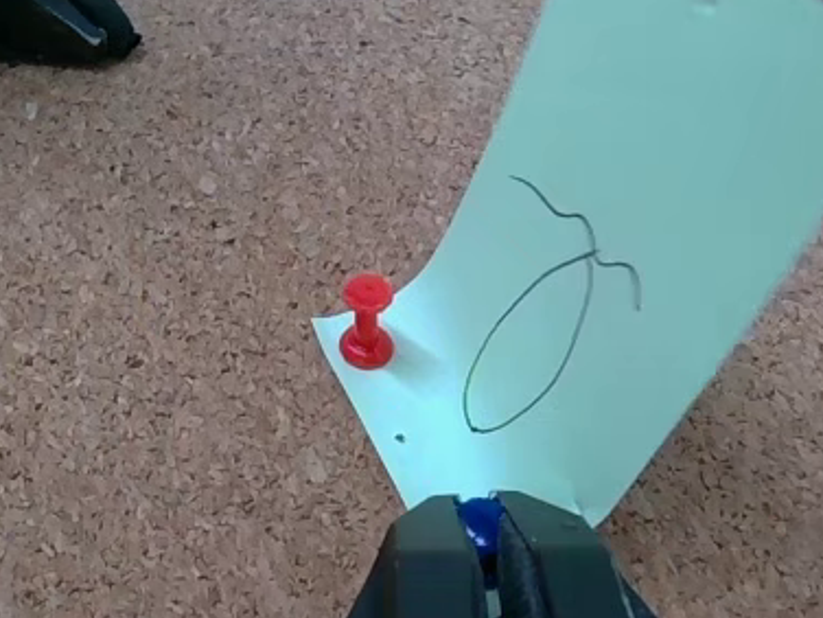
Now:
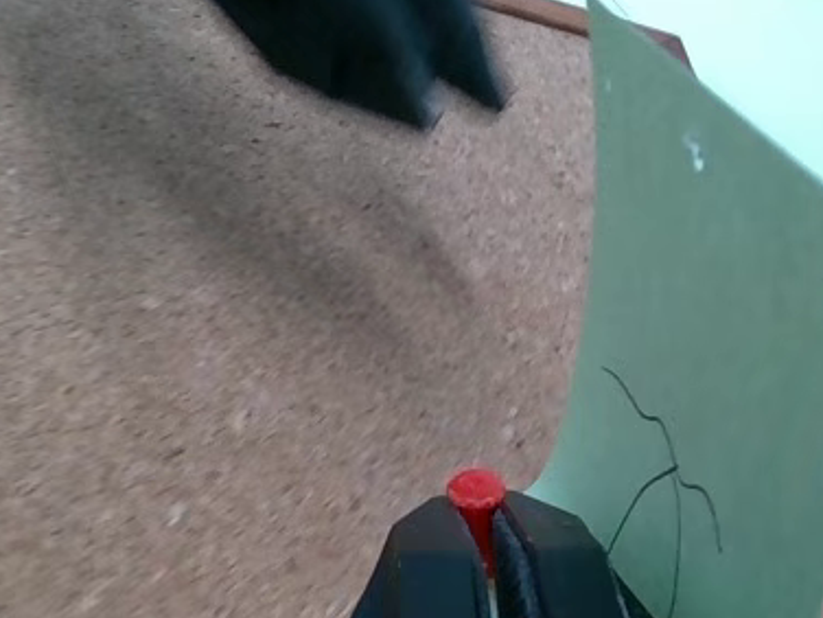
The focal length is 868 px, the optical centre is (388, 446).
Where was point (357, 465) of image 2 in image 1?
[206, 19]
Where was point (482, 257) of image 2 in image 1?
out of view
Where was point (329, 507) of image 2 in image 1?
[190, 59]
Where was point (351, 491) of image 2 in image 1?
[208, 41]
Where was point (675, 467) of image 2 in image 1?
moved
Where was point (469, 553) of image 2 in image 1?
on the gripper
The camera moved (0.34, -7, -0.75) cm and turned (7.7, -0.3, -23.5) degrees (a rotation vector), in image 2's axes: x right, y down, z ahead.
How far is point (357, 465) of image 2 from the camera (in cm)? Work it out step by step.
In image 1: (206, 19)
Lens distortion: small
Without the rotation = (206, 19) rotated by (-7.7, 0.3, 23.5) degrees = (373, 120)
Parallax in y = 120 - 465 = -345 px
Pixels from centre = 120 - 446 = -326 px
Depth = (focal length · move down - pixels from centre · move ahead) / parallax = (868 · (-7) - (-326) · (-0.75)) / (-345) = (-6076 - 244.5) / (-345) = -6320.5 / (-345) = 18.3 cm
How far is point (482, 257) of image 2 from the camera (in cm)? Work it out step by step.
In image 1: out of view, so can't triangulate
Depth by eye ≈ 23.2 cm
